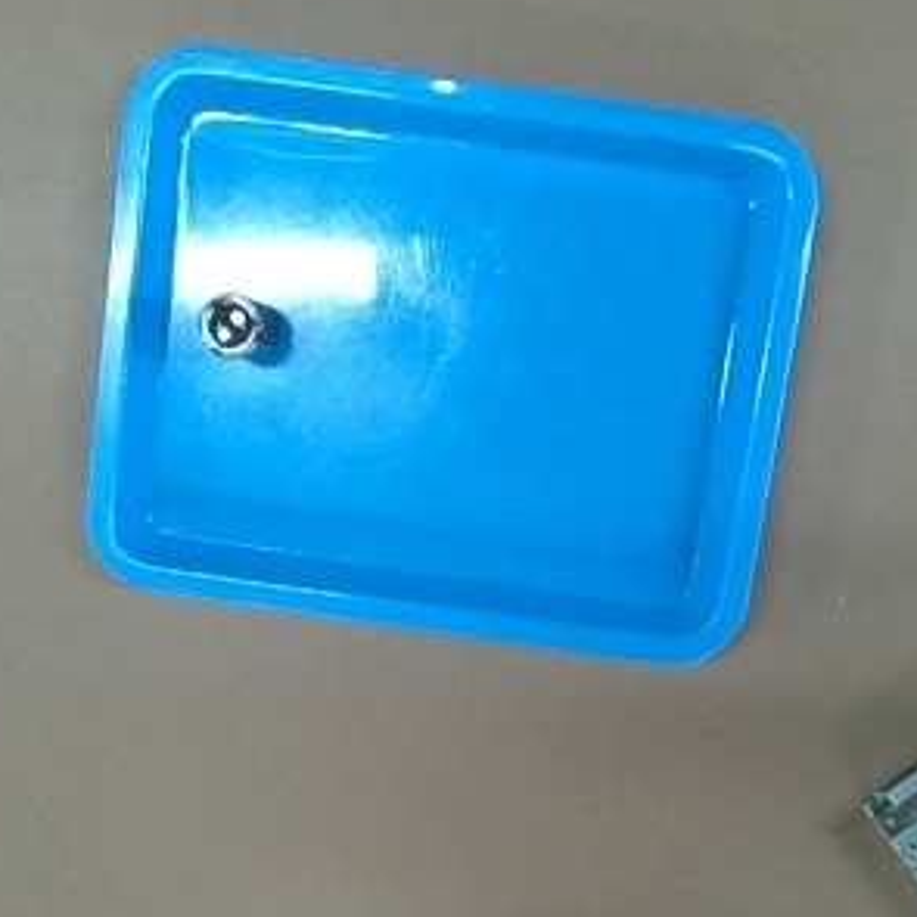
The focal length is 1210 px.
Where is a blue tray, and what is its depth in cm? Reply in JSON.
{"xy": [523, 299], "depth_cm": 60.7}
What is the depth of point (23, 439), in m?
0.623
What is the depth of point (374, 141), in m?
0.596
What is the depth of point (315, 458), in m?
0.620
